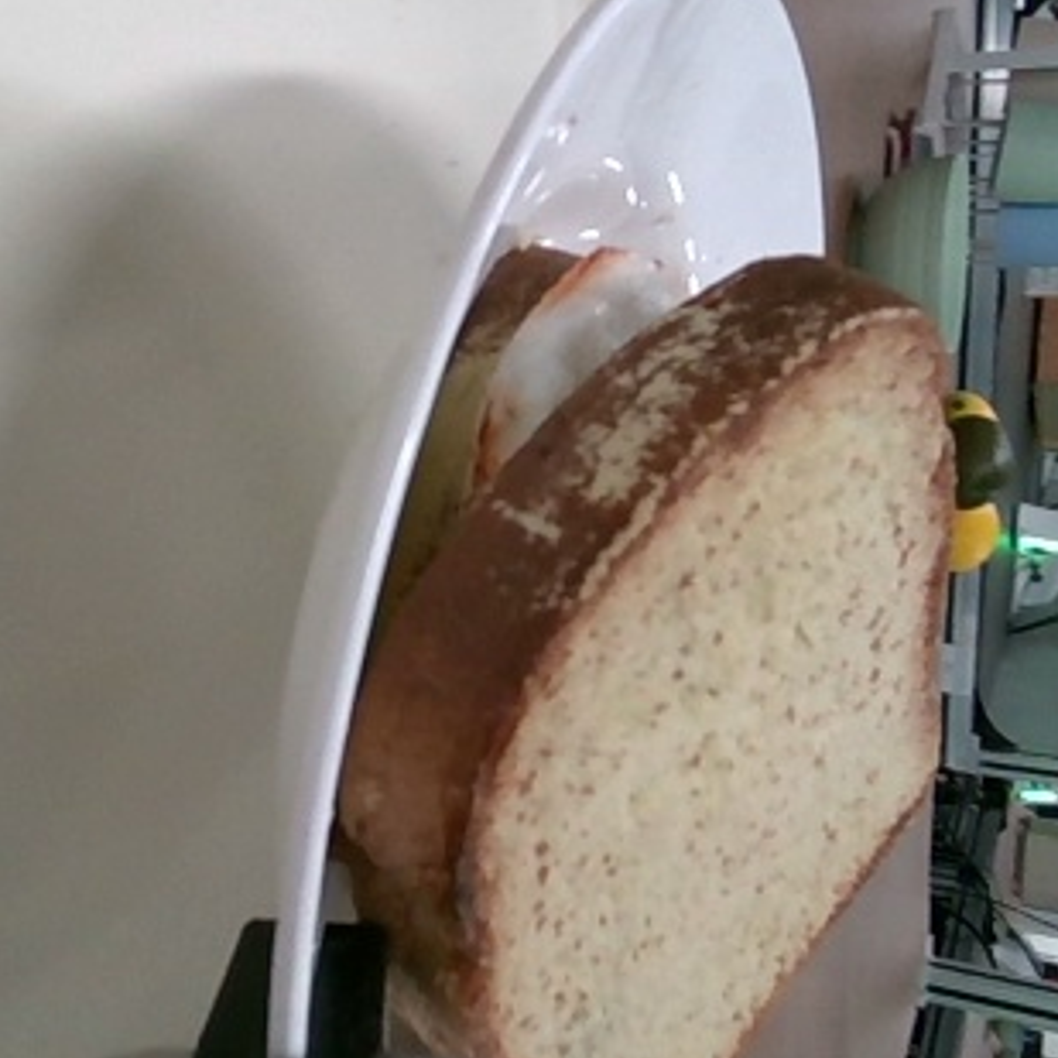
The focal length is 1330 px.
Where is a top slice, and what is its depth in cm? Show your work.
Position in the image: (703, 693)
Edges: (445, 1019), (922, 316)
Apparent span = sqrt((922 - 445)^2 + (1019 - 316)^2) = 850 px
Actual span: about 9.8 cm
Distance from the camera = focal length * actual span / apparent span = 1330 * 9.8 / 850 = 15.3 cm
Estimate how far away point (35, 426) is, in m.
0.193
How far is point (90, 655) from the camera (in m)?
0.206
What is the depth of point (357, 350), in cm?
27.3
